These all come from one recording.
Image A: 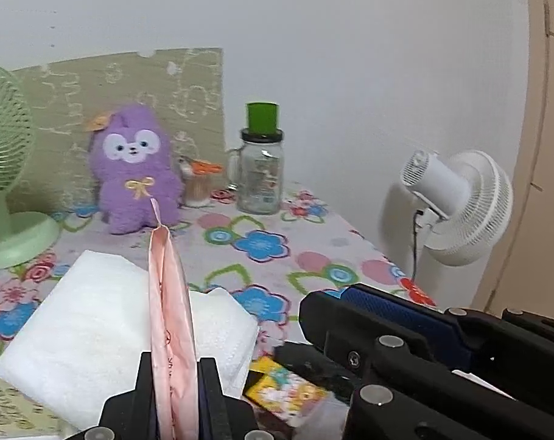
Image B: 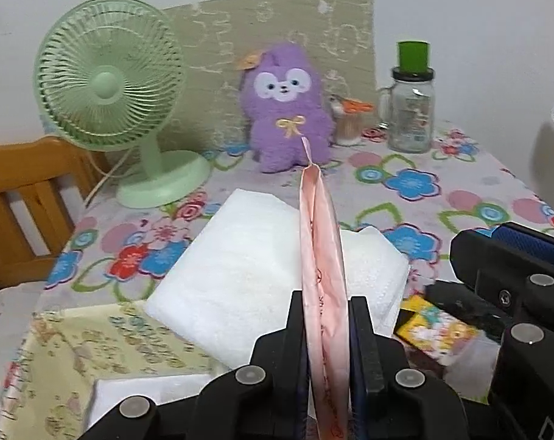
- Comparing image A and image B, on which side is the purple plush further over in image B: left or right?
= right
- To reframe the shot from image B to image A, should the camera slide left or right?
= right
